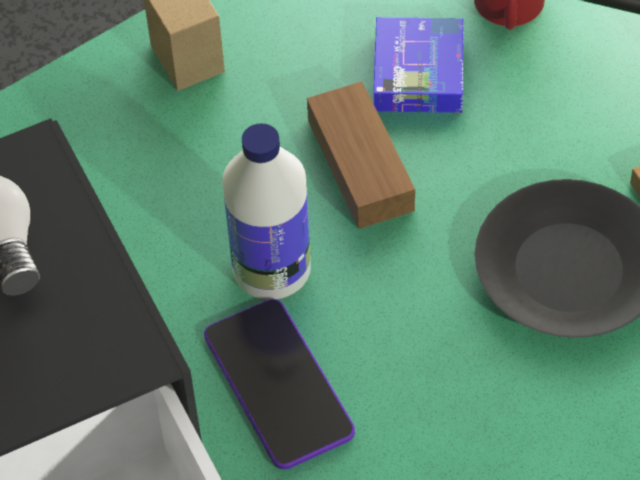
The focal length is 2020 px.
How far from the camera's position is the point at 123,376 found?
1.23 meters

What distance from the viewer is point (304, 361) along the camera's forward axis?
1.68 meters

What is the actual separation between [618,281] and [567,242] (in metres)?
0.06

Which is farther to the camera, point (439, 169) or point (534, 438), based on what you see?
point (439, 169)

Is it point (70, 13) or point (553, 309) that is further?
point (70, 13)

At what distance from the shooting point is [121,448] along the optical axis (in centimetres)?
131.8

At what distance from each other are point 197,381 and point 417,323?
0.629 ft

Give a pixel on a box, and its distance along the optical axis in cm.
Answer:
(418, 65), 183.0 cm

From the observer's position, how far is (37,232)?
1290 mm

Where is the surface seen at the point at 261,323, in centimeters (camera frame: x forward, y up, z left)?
(170.2, -7.0, 4.9)

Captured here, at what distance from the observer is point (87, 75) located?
1870 millimetres

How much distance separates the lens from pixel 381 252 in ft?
5.74

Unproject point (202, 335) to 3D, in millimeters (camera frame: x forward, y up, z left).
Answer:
(1706, -81, 99)

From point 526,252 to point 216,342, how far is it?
279mm

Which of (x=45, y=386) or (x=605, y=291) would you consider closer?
(x=45, y=386)

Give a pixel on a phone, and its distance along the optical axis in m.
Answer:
[279, 384], 1.667 m

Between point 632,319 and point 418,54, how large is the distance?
1.083 ft

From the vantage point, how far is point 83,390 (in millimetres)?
1223

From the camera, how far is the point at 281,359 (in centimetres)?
168.1
